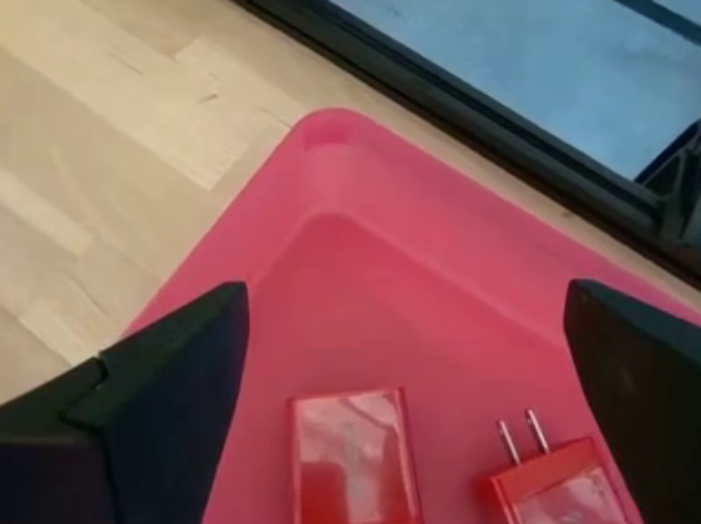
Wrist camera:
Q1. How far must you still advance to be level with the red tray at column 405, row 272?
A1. 0.149 metres

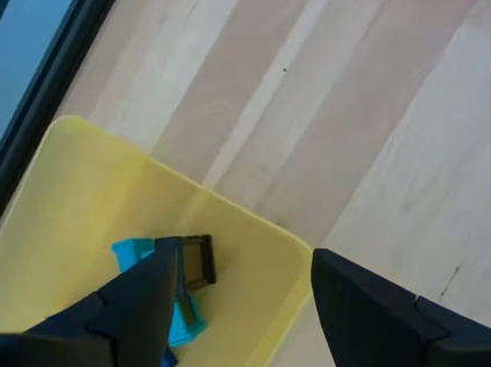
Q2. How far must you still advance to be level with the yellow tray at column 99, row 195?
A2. 0.184 metres

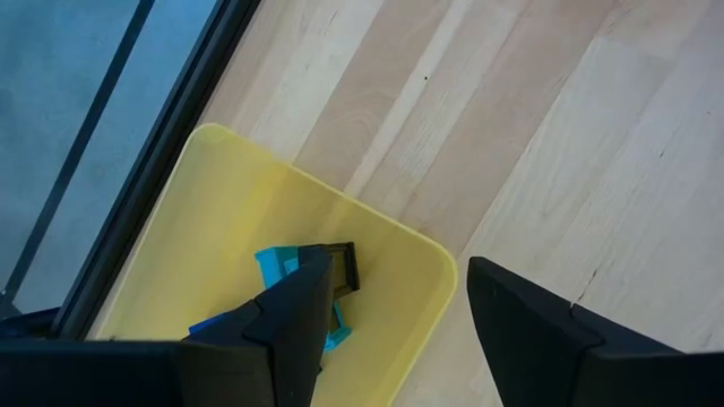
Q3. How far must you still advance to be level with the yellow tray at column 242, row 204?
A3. 0.181 metres

